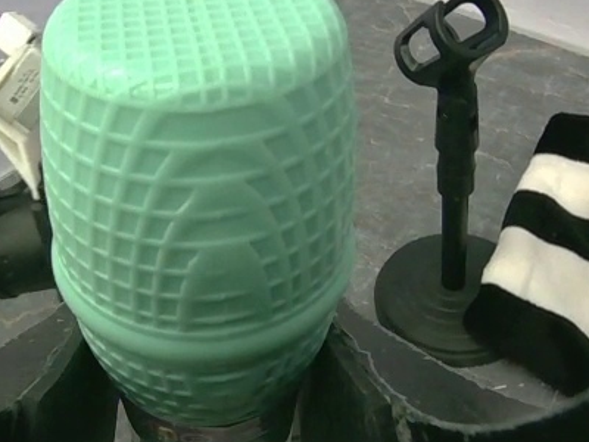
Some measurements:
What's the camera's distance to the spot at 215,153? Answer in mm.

About 65 mm

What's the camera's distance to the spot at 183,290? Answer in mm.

About 74 mm

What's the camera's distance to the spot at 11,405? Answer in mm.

About 68 mm

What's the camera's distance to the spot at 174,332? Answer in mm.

About 79 mm

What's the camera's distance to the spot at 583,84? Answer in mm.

About 639 mm

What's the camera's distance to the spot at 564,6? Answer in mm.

About 694 mm

